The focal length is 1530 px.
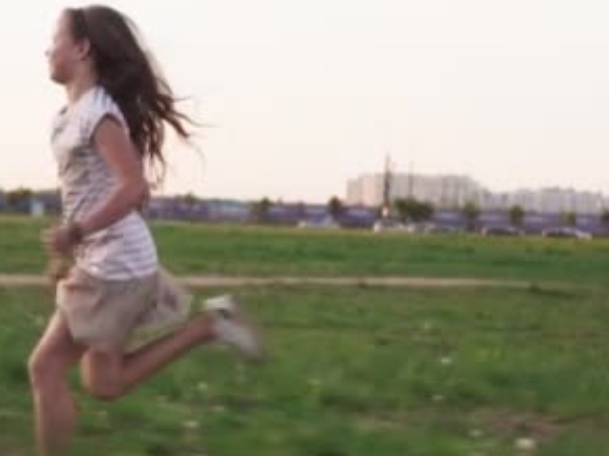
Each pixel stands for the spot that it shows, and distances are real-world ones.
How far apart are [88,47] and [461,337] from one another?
8127mm

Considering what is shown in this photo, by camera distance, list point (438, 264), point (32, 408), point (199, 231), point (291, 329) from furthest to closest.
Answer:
point (199, 231)
point (438, 264)
point (291, 329)
point (32, 408)

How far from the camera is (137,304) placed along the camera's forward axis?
16.7 feet

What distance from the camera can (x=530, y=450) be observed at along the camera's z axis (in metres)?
6.63

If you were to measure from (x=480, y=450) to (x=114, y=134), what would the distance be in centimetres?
245

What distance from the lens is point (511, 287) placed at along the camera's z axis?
74.2 ft

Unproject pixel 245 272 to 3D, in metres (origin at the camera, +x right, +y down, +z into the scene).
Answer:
(-0.93, 0.71, 24.17)

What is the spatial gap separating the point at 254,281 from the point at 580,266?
14.4 metres

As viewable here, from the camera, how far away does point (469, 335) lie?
43.1ft

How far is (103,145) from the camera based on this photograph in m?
4.99

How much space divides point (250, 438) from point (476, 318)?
910 cm

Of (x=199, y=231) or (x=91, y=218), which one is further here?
(x=199, y=231)

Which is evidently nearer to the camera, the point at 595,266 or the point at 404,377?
the point at 404,377

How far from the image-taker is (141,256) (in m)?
5.10

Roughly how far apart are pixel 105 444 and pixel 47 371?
52.6 inches

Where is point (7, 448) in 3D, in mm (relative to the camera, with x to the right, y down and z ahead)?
(-1261, 940, 6414)

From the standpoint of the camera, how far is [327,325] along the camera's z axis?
13667 mm

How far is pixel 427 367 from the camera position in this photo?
32.4ft

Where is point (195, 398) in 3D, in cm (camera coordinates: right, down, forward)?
(-58, 91, 809)

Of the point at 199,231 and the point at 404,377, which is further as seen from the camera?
the point at 199,231

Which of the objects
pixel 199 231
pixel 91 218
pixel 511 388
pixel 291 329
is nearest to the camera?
pixel 91 218

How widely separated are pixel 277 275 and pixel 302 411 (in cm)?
1651

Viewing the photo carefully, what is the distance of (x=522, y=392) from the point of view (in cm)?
884
